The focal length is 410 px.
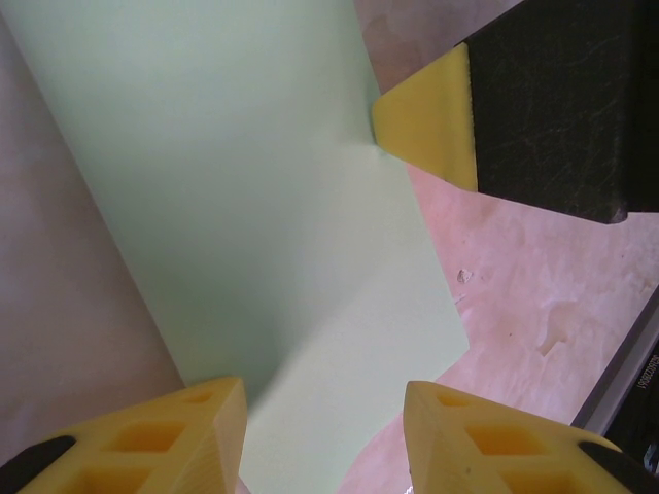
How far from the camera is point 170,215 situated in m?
0.094

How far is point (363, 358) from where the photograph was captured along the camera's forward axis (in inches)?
5.38

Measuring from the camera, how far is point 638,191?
0.243ft

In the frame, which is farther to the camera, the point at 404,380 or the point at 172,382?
the point at 404,380

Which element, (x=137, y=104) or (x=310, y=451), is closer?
(x=137, y=104)

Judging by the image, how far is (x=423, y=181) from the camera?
14.7 centimetres

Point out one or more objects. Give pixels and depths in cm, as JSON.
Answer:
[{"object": "green paper sheet", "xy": [257, 206], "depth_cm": 10.8}, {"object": "metal rail", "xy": [618, 381], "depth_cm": 29.5}]

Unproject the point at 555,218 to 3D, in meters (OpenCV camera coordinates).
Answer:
(0.124, -0.017, 0.214)

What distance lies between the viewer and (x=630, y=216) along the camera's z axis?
284 mm

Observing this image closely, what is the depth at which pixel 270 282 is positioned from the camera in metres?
0.112

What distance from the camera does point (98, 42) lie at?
8.2 centimetres

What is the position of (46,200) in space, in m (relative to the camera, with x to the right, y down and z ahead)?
(-0.055, -0.010, 0.080)

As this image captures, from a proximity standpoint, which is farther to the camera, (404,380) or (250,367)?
(404,380)

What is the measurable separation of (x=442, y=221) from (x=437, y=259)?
1.5 cm

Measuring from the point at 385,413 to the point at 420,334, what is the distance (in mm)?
31

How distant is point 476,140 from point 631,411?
0.331 m

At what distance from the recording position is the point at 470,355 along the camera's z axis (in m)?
0.176

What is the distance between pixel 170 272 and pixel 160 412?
0.034 meters
